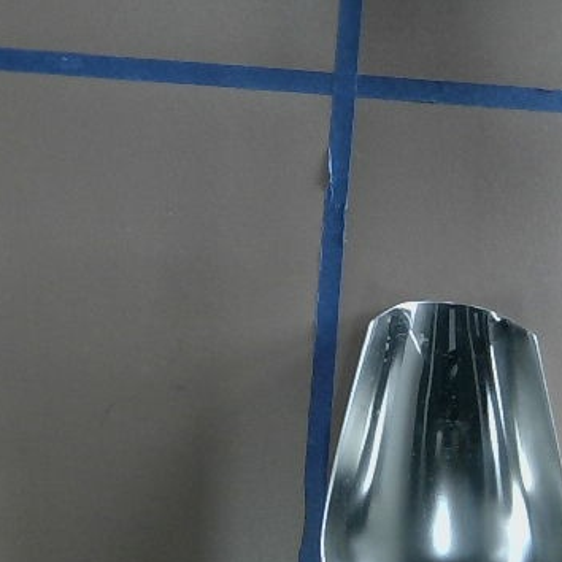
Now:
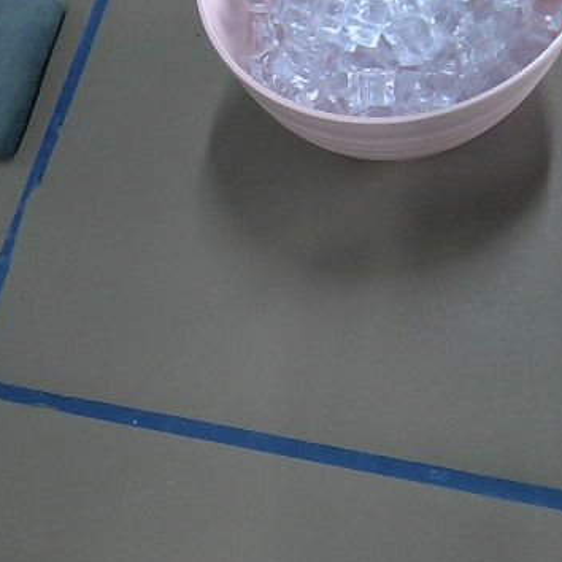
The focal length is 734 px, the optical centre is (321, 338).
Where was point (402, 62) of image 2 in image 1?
out of view
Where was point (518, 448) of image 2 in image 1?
[158, 22]
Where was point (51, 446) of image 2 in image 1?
out of view
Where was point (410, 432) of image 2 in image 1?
[34, 17]
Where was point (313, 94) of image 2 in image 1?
out of view
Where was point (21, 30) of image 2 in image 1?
out of view
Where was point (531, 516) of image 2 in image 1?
[177, 97]
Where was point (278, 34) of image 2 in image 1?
out of view
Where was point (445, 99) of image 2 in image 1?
out of view
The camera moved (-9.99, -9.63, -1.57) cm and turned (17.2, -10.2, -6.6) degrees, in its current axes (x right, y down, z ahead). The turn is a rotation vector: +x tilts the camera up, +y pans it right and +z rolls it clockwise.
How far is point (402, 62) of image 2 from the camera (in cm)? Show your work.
In image 1: out of view, so can't triangulate
Estimated depth ~ 38.5 cm
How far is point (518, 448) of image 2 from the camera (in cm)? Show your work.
In image 1: (158, 22)
Lens distortion: small
Without the rotation = (158, 22) rotated by (-17.2, 10.2, 6.6) degrees = (321, 256)
Shift in x = 321 - 518 = -197 px
Pixels from centre = 321 - 321 = 0 px
Depth = (focal length * move right - pixels from centre * move ahead) / shift = (734 * (-9.99) - 0 * (-1.57)) / (-197) = (-7332.66 - 0) / (-197) = -7332.66 / (-197) = 37.2 cm
